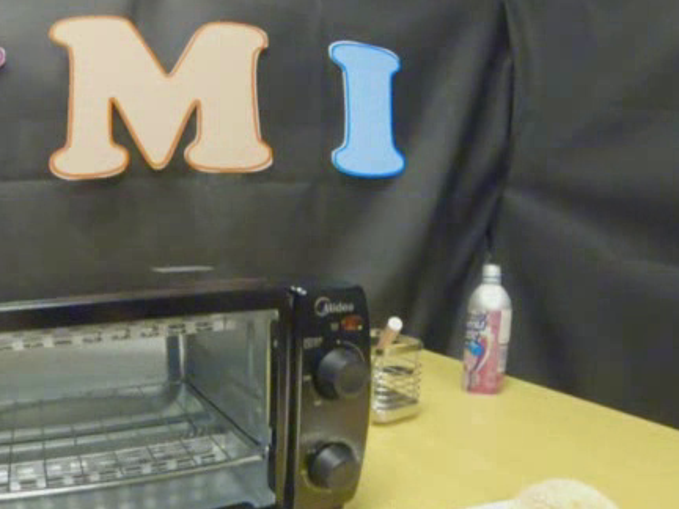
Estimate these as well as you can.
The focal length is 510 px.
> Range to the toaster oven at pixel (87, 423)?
The camera depth at the toaster oven at pixel (87, 423) is 37.5 cm.
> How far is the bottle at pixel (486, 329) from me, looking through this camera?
The distance from the camera to the bottle at pixel (486, 329) comes out to 68.6 cm.
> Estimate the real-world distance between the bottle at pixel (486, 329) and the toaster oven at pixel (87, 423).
The Euclidean distance from the bottle at pixel (486, 329) to the toaster oven at pixel (87, 423) measures 52.3 cm.
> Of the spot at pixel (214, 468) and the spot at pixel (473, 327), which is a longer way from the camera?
Comparing the spot at pixel (214, 468) with the spot at pixel (473, 327), the object at greater depth is the spot at pixel (473, 327).
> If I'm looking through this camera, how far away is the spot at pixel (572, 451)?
The camera is separated from the spot at pixel (572, 451) by 48.0 cm.
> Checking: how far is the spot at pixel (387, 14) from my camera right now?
The camera is separated from the spot at pixel (387, 14) by 97.4 cm.
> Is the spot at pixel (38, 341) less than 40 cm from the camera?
yes
